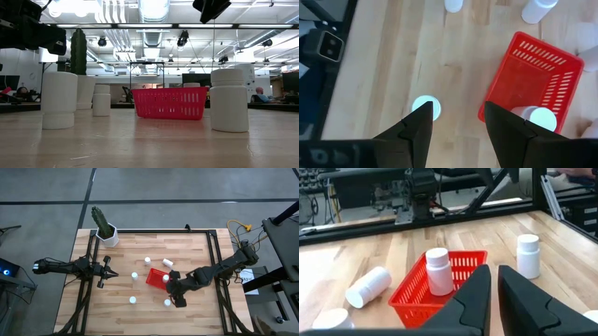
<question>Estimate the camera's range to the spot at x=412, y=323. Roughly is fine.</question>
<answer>approximately 0.36 metres</answer>
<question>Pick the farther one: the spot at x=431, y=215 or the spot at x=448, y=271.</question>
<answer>the spot at x=431, y=215</answer>
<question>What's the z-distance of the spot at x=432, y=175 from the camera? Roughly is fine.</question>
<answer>approximately 0.67 metres</answer>
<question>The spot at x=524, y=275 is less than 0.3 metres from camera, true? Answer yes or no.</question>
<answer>no</answer>
